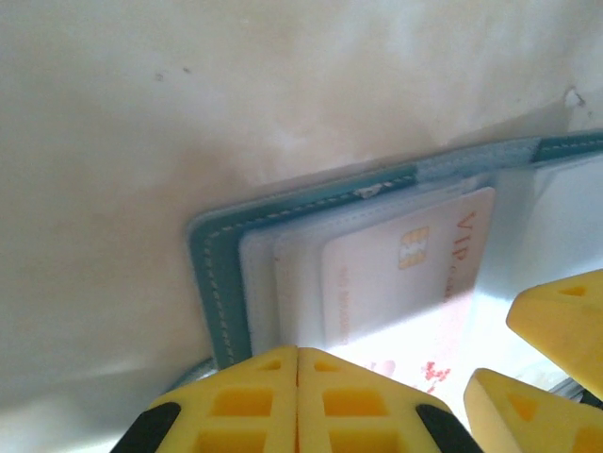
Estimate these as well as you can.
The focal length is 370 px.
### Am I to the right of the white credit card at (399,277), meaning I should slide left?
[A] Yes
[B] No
B

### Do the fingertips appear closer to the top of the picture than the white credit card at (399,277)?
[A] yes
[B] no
B

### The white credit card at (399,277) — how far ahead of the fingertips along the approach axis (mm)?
15 mm

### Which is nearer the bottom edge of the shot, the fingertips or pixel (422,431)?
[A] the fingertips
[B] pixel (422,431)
B

